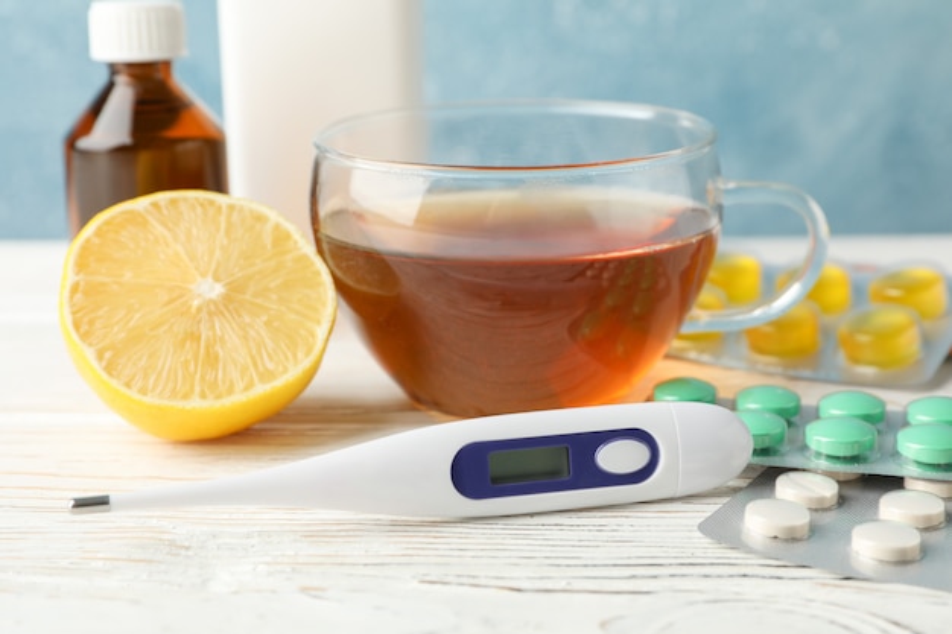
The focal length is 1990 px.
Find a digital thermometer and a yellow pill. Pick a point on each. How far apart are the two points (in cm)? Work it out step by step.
Digital thermometer: at (495, 465), depth ≈ 37.4 cm
Yellow pill: at (881, 336), depth ≈ 45.0 cm
Gap across the image ≈ 9.1 cm
Depth gap = 45.0 − 37.4 = 7.6 cm
Distance = √(gap across the image² + depth gap²) = √(9.1² + 7.6²) = 11.9 cm
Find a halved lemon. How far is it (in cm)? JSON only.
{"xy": [193, 312], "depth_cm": 41.4}
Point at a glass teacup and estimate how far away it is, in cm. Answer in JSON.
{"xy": [531, 247], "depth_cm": 40.3}
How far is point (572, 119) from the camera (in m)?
0.464
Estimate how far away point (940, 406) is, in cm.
39.9
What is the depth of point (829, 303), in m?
0.489
